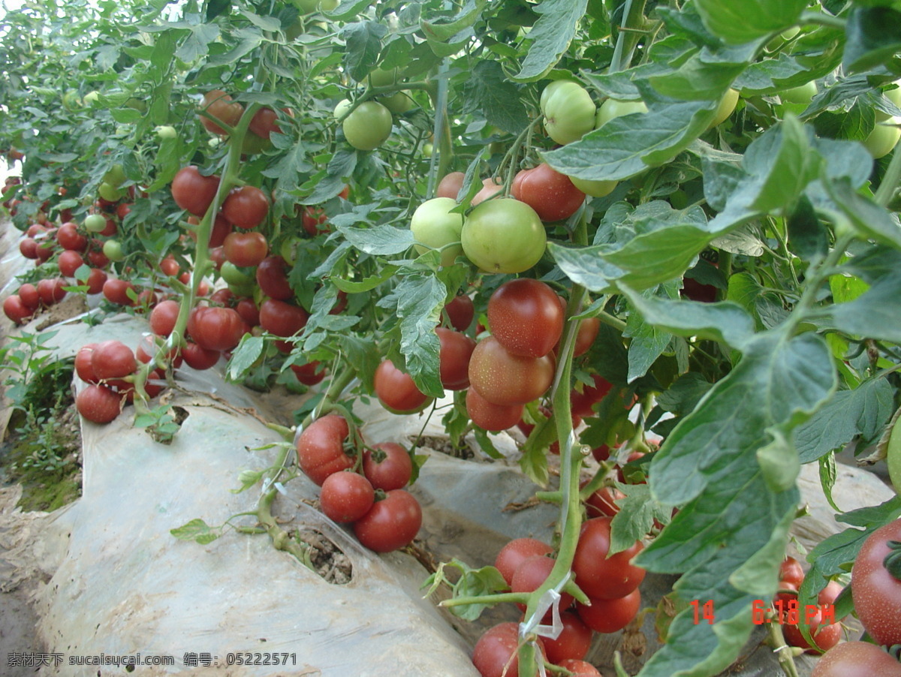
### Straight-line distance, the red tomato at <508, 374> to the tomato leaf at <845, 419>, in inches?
about 10.3 in

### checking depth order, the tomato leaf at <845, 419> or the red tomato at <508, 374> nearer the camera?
the tomato leaf

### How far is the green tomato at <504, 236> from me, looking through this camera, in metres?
about 0.545 m

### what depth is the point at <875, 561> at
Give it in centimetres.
about 44.0 cm

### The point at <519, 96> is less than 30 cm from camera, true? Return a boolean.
false

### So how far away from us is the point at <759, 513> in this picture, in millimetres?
about 315 mm

